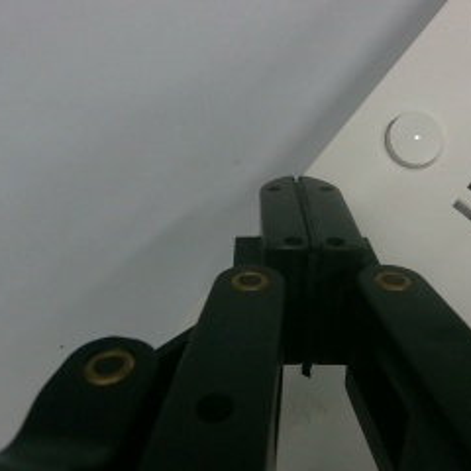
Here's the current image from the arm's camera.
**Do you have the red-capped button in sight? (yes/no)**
No.

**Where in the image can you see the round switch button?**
(415, 140)

